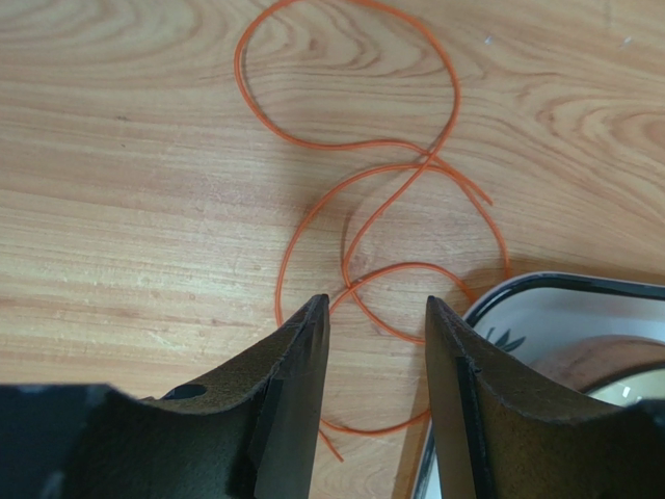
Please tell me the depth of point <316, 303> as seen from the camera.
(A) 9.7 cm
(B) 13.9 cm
(B)
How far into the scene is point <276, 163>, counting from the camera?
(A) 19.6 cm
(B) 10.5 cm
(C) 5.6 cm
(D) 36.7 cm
(A)
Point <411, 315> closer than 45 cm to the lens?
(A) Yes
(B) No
(A)
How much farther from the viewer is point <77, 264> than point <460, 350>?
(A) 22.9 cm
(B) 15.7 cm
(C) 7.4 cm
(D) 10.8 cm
(D)
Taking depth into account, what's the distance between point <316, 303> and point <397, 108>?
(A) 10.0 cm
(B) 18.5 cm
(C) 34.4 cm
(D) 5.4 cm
(A)
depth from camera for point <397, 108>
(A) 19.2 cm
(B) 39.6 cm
(A)
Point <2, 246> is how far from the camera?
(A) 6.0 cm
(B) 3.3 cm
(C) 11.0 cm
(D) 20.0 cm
(D)
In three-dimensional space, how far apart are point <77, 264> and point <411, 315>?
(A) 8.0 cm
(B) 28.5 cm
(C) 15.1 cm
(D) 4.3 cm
(C)
